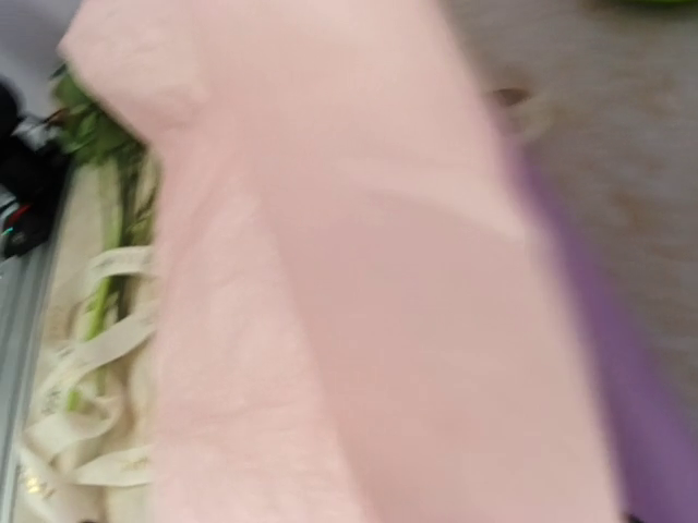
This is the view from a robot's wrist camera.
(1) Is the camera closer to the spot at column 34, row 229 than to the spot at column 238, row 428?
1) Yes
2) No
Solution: 2)
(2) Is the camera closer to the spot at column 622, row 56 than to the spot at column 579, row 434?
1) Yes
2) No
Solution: 2)
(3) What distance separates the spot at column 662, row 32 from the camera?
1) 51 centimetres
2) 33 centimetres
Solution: 2)
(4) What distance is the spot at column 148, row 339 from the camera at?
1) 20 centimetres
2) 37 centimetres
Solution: 2)
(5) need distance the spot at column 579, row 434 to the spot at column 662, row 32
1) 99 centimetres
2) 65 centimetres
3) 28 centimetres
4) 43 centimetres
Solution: 3)
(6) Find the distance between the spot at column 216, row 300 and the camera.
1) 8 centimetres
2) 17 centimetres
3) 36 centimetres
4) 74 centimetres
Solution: 3)
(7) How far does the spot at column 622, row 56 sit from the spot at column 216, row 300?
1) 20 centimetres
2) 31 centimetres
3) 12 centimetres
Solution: 2)
